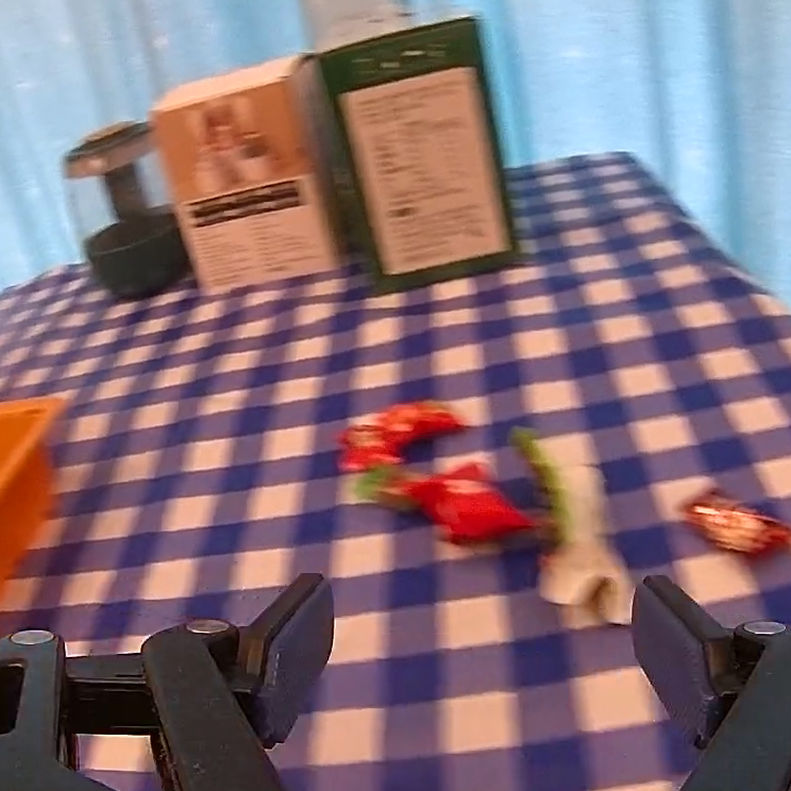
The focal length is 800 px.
- What displacement of the green box located at (417,152), in camera-frame left/right, up/down and forward/back, would make it coincide with the dark red snack packet located at (718,517)? Round it.
- right: 16cm, down: 24cm, back: 22cm
- To put the beige box located at (233,137) where the green box located at (417,152) is, should it go right or left in the photo?
- right
- At a 6cm opening, is the green box located at (417,152) too wide for the gripper fingers?
- yes
- Thinking about the beige box located at (233,137), would the dark red snack packet located at (718,517) need to go farther away from the camera or closer to the camera to end up in the same spot?
- farther
